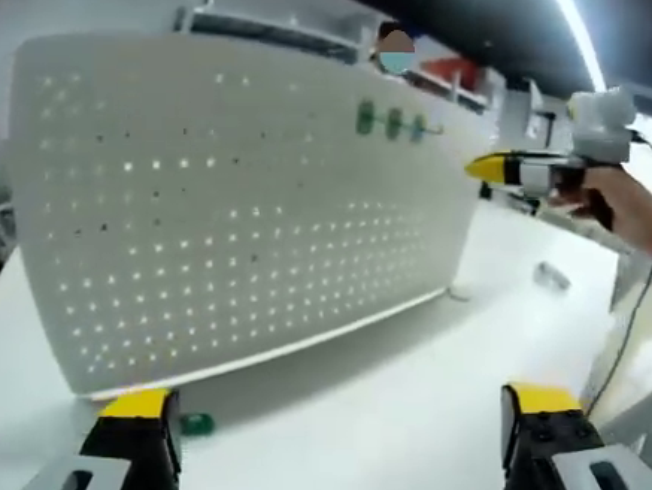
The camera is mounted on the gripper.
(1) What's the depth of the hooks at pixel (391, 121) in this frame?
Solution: About 38.1 centimeters.
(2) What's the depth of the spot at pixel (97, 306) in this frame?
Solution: About 24.6 centimeters.
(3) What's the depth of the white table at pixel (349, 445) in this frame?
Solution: About 28.9 centimeters.
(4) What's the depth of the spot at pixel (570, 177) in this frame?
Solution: About 22.8 centimeters.
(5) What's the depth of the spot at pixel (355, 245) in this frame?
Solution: About 42.8 centimeters.
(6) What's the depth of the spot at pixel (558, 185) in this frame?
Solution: About 24.5 centimeters.
